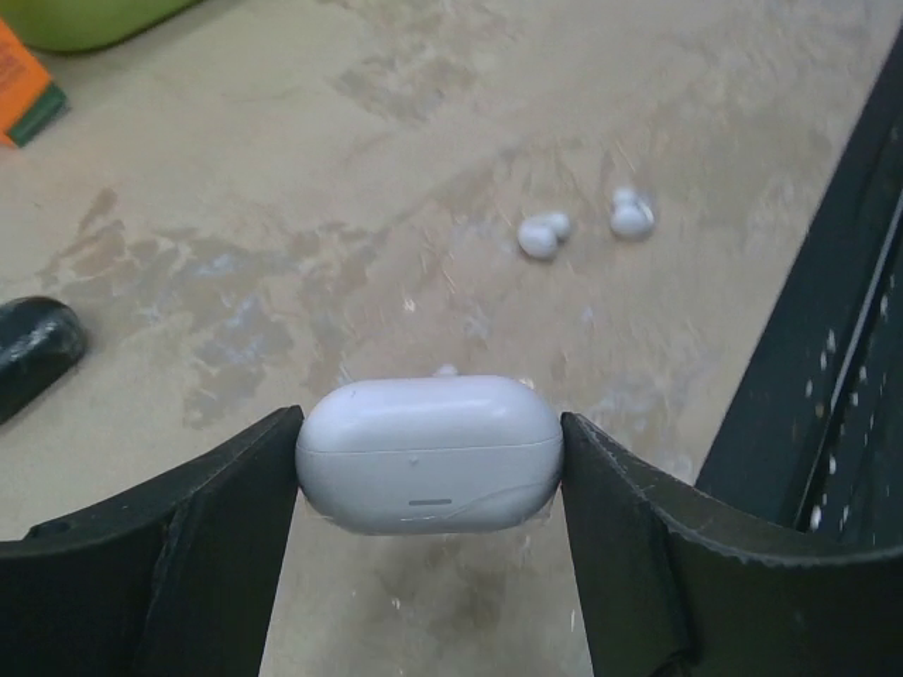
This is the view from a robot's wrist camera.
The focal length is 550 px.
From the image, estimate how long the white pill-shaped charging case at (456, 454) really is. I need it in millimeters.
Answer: Somewhere around 63 mm.
